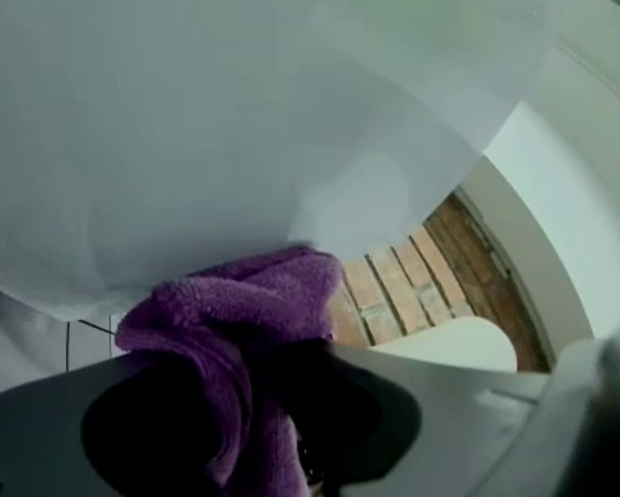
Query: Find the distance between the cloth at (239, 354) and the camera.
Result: 82 mm.
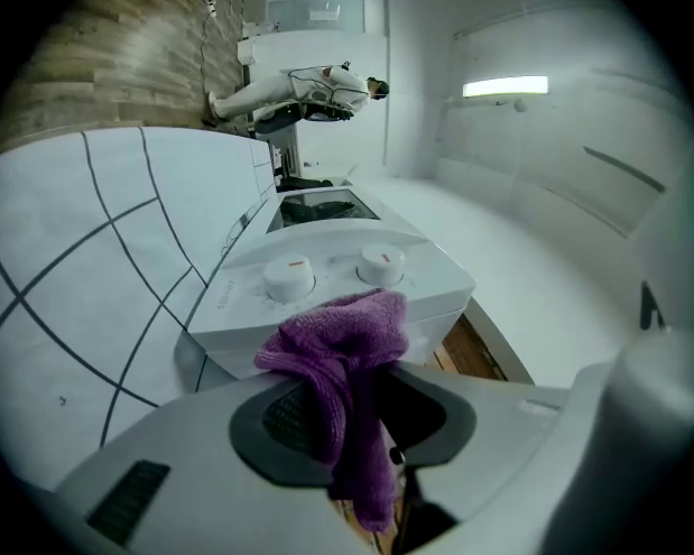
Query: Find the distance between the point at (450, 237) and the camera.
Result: 945 mm.
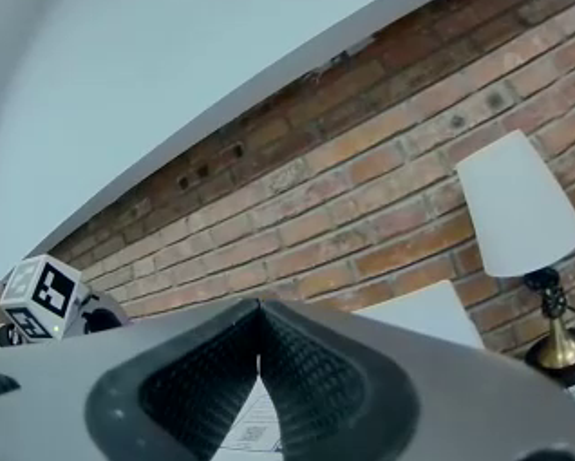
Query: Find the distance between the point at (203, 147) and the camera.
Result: 674 mm.
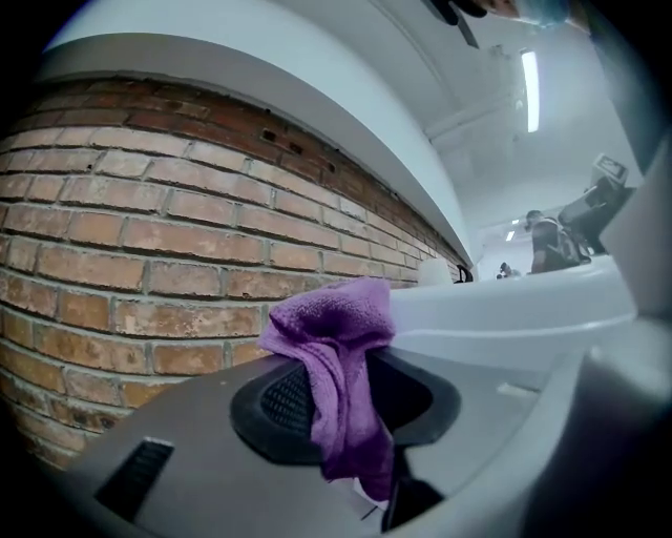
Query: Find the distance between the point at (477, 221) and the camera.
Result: 2216 mm.
